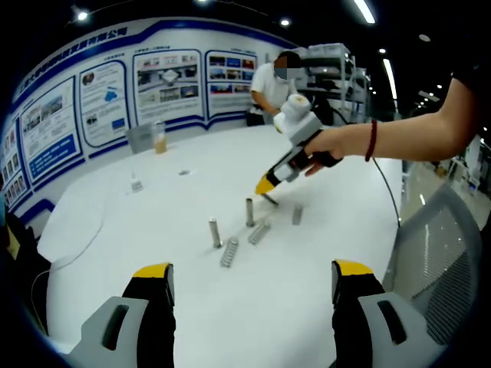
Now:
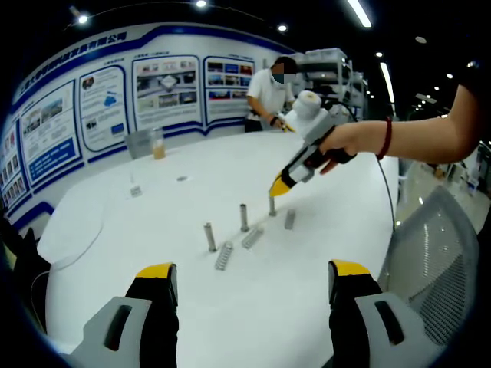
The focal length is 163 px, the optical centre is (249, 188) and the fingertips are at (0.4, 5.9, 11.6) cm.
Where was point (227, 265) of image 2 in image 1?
[232, 262]
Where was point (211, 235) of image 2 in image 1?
[216, 231]
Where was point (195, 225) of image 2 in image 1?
[198, 220]
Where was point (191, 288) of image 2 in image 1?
[195, 286]
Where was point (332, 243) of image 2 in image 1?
[338, 240]
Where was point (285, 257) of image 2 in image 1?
[292, 254]
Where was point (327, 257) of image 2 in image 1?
[331, 255]
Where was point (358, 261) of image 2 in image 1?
[361, 260]
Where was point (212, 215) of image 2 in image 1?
[215, 210]
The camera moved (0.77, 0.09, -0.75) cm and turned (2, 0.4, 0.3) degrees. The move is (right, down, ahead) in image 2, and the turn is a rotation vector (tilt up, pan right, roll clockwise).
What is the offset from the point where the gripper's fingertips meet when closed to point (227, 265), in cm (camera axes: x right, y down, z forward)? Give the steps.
Same point in image 1: (232, 262)
Lens distortion: small
With the camera's turn undone = (232, 262) rotated by (-2, -0.4, -0.3) degrees = (231, 269)
Shift in x = 231 - 227 = 4 px, too small to triangulate
Depth ≈ 23.6 cm
Right of the camera ≈ -3.6 cm
Down from the camera ≈ 12.3 cm
Offset = (right, down, depth) - fingertips = (-3.6, 12.3, 23.6) - (0.4, 5.9, 11.6) = (-4.0, 6.4, 12.0) cm
Between the fingers? no
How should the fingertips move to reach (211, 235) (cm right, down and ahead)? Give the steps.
Same point in image 1: (216, 231)
Lens distortion: small
With the camera's turn undone = (216, 231) rotated by (-2, -0.4, -0.3) degrees = (215, 237)
Shift in x = 215 - 211 = 4 px, too small to triangulate
Depth ≈ 24.6 cm
Right of the camera ≈ -6.1 cm
Down from the camera ≈ 7.6 cm
Offset = (right, down, depth) - fingertips = (-6.1, 7.6, 24.6) - (0.4, 5.9, 11.6) = (-6.5, 1.7, 13.0) cm
Between the fingers? no
